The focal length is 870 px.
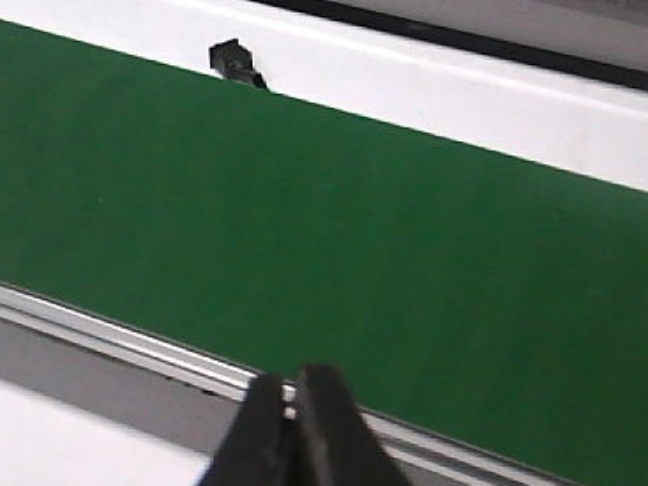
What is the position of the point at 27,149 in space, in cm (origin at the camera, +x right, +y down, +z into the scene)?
(-12.9, -4.1, 37.3)

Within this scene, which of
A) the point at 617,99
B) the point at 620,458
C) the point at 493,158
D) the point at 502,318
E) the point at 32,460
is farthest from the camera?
the point at 617,99

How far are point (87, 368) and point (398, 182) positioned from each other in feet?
0.489

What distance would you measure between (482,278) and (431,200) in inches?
1.73

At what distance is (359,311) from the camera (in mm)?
325

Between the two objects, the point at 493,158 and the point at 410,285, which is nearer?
the point at 410,285

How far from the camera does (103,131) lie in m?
0.384

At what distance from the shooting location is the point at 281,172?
14.66 inches

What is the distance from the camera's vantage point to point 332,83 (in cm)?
53.2

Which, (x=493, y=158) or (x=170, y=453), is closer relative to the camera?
(x=170, y=453)

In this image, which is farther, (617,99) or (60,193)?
(617,99)

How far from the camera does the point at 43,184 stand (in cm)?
35.9

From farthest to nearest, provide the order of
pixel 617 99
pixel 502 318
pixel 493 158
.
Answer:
pixel 617 99 > pixel 493 158 > pixel 502 318

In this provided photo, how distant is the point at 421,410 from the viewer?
0.979ft

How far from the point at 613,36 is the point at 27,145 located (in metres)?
0.351

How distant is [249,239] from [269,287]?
0.084ft

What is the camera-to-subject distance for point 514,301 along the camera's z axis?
0.334 metres

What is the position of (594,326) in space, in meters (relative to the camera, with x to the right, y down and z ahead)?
(0.099, 0.030, 0.329)

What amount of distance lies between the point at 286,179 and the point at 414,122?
6.44 inches

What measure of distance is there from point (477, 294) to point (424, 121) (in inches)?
7.91

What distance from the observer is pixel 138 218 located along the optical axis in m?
0.350

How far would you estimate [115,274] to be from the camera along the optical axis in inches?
12.96

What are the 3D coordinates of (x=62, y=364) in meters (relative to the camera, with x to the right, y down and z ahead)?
(-0.105, 0.049, 0.349)
